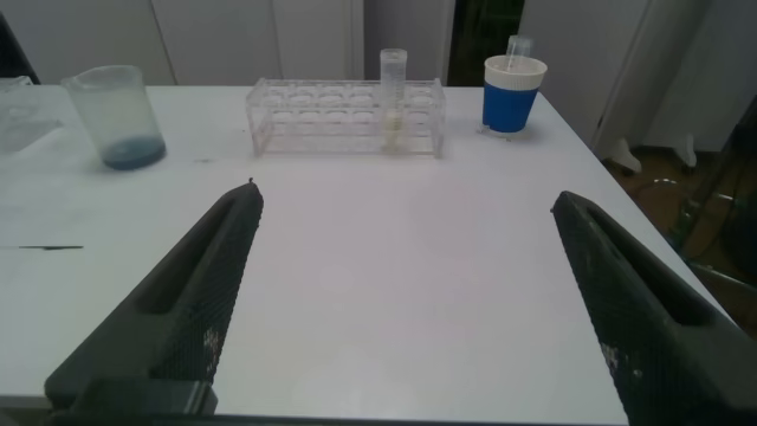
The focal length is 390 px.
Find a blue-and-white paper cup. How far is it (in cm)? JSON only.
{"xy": [511, 86], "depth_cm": 47.9}
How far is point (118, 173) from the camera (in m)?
0.457
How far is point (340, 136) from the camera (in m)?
0.485
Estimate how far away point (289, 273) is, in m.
0.331
